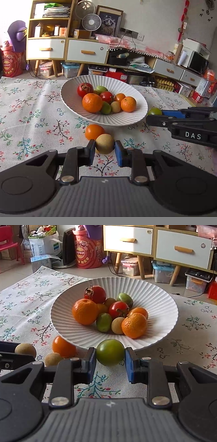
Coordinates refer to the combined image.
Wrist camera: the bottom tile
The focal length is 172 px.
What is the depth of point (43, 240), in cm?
142.0
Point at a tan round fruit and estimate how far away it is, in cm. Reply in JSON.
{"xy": [118, 325], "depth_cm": 25.6}
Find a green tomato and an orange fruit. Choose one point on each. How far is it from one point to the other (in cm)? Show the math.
Green tomato: pixel (110, 352), depth ≈ 12.9 cm
Orange fruit: pixel (63, 346), depth ≈ 22.9 cm
Difference across the image ≈ 6.7 cm
Depth difference = 22.9 − 12.9 = 10.0 cm
Straight-line distance = √(difference across the image² + depth difference²) = √(6.7² + 10.0²) = 12.0 cm
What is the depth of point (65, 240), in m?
1.31
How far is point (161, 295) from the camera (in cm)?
30.8
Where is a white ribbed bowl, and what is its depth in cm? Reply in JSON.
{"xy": [159, 302], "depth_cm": 29.8}
